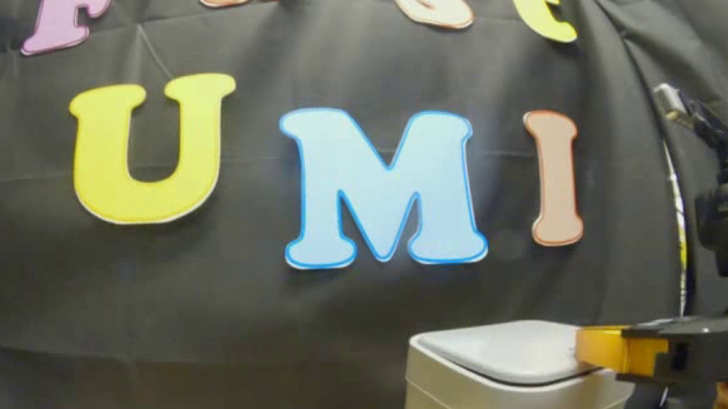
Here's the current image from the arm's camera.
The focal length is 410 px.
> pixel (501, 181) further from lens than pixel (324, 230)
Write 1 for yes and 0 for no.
1
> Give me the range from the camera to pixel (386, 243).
78.5 centimeters
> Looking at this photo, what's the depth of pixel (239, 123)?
78.5 centimeters
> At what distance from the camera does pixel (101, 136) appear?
71.0 centimeters
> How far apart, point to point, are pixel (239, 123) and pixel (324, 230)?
29.9 centimeters
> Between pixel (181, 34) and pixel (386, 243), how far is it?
70.2 centimeters
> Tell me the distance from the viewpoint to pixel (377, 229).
78.5 centimeters
